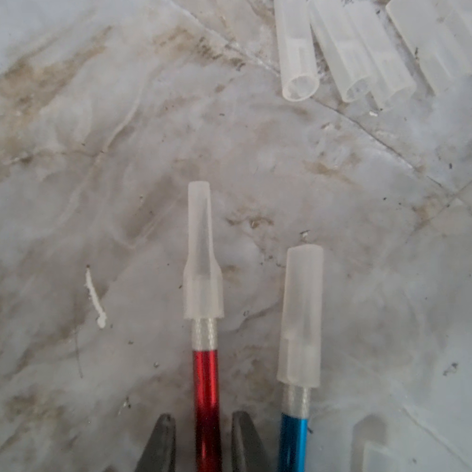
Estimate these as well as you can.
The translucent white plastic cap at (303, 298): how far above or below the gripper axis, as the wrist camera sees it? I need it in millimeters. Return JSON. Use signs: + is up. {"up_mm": 28}
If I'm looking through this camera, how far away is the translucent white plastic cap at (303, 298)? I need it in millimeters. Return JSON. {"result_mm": 104}
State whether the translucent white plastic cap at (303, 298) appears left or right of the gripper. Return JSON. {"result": "right"}
